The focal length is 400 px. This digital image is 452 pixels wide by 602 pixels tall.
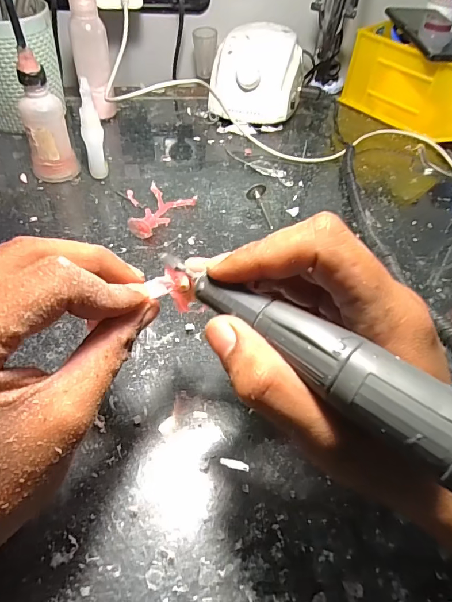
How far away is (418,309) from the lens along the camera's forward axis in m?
0.14

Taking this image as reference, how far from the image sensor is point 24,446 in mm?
140

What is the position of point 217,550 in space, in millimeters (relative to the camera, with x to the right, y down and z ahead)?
(-5, 129, 208)

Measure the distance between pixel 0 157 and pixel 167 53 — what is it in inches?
10.40

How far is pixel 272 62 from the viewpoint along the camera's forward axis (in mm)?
464

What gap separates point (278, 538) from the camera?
0.693ft

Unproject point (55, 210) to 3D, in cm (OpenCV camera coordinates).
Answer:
(-15.6, -8.3, 37.0)

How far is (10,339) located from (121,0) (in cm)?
45.3

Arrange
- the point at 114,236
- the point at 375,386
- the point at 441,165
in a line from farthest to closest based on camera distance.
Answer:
the point at 441,165 > the point at 114,236 > the point at 375,386

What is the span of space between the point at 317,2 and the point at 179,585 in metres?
0.58

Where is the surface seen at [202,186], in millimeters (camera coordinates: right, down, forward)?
(-24, -117, 412)

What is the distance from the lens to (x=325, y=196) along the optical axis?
0.42 metres

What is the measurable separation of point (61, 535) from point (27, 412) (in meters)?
0.10

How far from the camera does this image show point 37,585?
191 mm

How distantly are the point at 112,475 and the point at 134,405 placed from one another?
0.142 feet

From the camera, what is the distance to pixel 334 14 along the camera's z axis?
1.606 ft

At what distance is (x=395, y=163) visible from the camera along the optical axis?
0.47m

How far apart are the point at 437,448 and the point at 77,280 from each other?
0.13m

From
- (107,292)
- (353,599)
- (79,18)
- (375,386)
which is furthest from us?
(79,18)

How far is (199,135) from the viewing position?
475mm

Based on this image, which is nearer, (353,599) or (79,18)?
(353,599)

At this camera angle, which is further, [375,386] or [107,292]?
[107,292]

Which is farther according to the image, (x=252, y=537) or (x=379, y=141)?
(x=379, y=141)
